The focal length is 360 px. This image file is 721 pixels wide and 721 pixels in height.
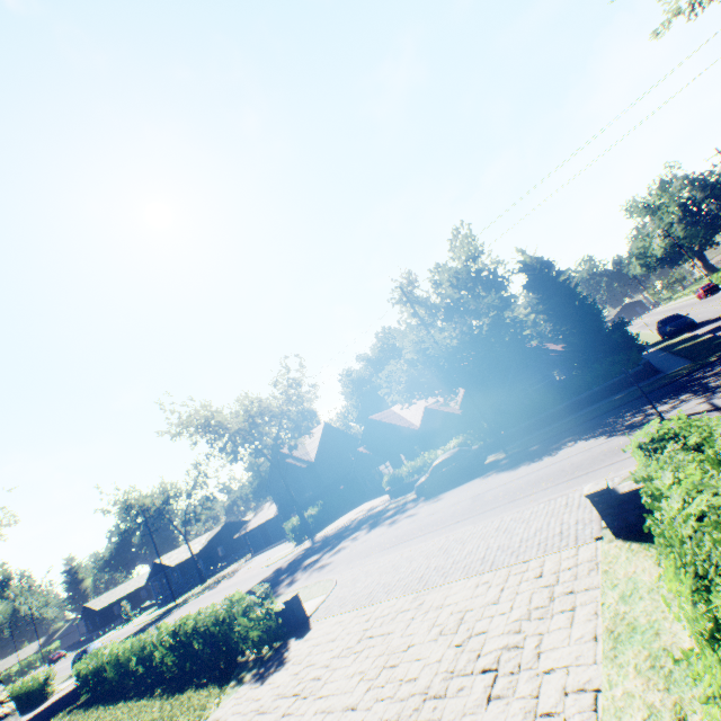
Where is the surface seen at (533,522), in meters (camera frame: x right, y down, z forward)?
(4.68, 4.38, 9.77)

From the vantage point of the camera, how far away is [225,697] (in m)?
10.0

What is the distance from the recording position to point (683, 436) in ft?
17.8

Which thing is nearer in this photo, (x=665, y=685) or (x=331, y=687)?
(x=665, y=685)

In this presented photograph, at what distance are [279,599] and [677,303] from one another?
295 ft

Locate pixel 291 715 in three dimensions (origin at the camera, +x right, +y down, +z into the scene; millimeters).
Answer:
(-1417, 7271, 7375)

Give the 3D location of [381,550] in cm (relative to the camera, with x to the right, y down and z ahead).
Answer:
(92, 836, 1587)

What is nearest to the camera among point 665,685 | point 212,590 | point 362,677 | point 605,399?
point 665,685

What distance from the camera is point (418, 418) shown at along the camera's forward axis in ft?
129

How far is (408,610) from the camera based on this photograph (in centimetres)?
902

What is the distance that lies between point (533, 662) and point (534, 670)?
15 cm

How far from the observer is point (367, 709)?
247 inches

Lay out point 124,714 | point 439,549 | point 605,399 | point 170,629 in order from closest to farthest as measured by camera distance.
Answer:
point 439,549 → point 124,714 → point 170,629 → point 605,399

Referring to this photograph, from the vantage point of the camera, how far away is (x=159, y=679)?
1504 centimetres

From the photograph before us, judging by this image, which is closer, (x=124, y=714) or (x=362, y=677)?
(x=362, y=677)

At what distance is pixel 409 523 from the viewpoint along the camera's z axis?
17.9m

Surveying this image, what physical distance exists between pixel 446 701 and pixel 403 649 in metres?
2.18

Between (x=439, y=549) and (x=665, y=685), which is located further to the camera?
(x=439, y=549)

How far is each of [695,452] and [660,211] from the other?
9023 centimetres

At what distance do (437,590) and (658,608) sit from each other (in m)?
5.29

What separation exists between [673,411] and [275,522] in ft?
164

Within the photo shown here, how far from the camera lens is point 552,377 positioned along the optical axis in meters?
29.6

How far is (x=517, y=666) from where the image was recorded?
534cm
